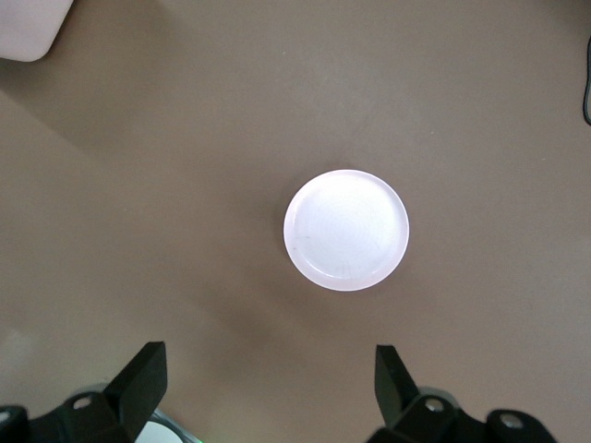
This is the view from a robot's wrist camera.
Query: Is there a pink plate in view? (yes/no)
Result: yes
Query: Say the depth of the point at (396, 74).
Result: 19.8 inches
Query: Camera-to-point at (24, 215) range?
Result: 23.6 inches
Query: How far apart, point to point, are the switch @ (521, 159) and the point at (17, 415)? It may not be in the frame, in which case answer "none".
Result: none
